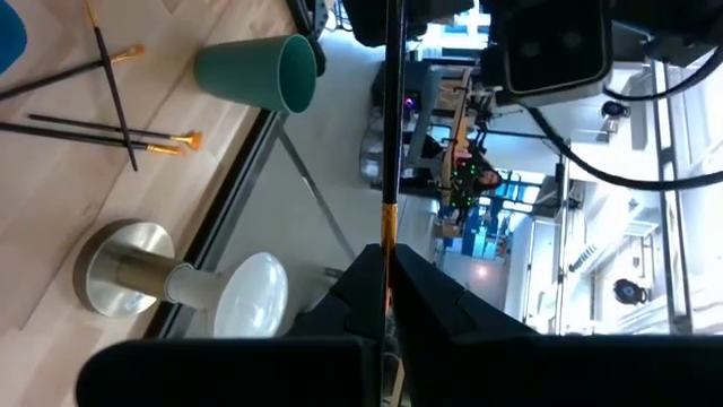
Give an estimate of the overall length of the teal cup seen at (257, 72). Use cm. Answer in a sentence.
Physically, the teal cup seen at (257, 72) is about 13.8 cm in length.
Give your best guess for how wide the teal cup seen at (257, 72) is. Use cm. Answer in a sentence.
The estimated width of the teal cup seen at (257, 72) is 6.8 cm.
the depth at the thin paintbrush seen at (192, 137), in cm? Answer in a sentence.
The distance from the camera to the thin paintbrush seen at (192, 137) is 43.4 cm.
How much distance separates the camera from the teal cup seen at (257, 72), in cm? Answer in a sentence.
The distance from the camera to the teal cup seen at (257, 72) is 38.2 cm.
